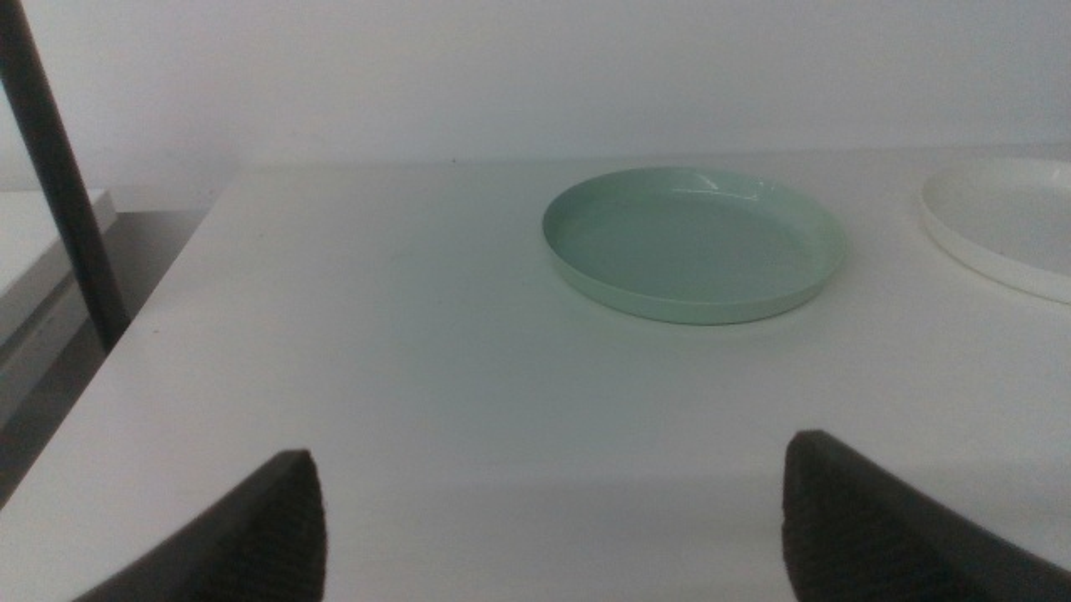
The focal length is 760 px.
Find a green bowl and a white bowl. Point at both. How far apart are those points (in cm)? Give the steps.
Green bowl: pixel (693, 243), depth ≈ 50.2 cm
White bowl: pixel (1004, 226), depth ≈ 52.7 cm
Difference across the image ≈ 22.0 cm
Depth difference = 52.7 - 50.2 = 2.5 cm
Straight-line distance = √(difference across the image² + depth difference²) = √(22.0² + 2.5²) = 22.1 cm
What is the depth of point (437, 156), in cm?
62.8
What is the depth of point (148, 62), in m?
0.579
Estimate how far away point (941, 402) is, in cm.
36.5
